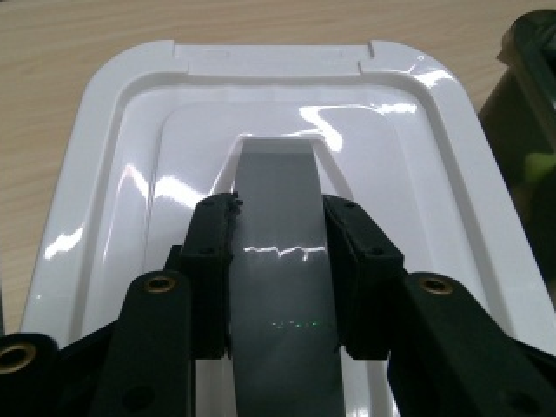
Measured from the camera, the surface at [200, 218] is 88 mm away.
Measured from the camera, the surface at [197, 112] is 163 mm away.
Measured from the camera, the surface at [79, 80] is 311 mm away.
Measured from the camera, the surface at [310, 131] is 162 mm away.
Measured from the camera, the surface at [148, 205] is 136 mm away.
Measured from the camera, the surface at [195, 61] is 169 mm away.
